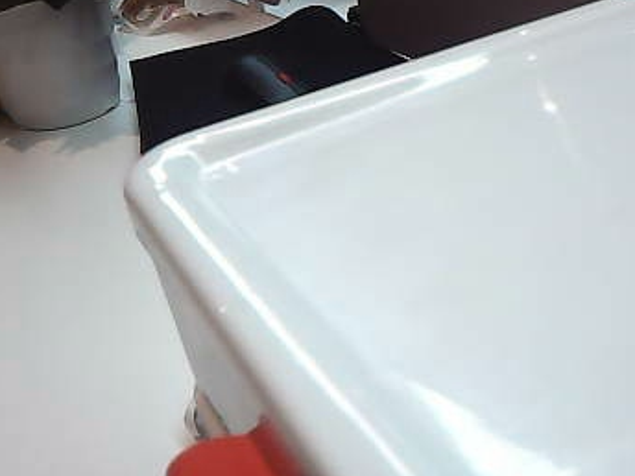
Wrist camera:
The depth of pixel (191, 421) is 0.464 m.
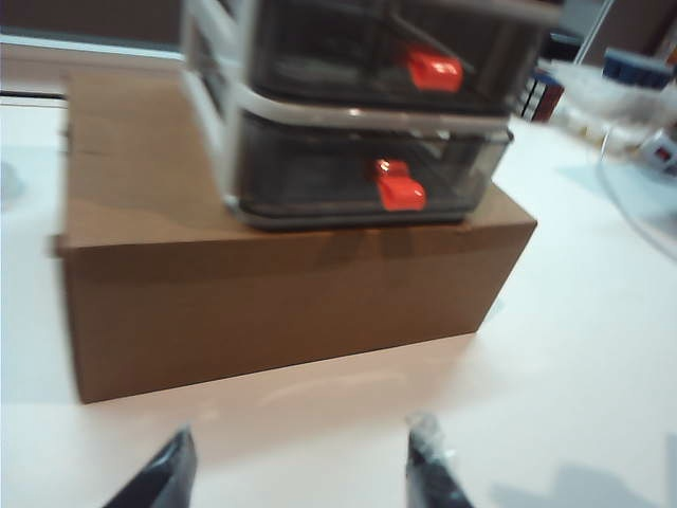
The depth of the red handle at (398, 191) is 0.220 m.
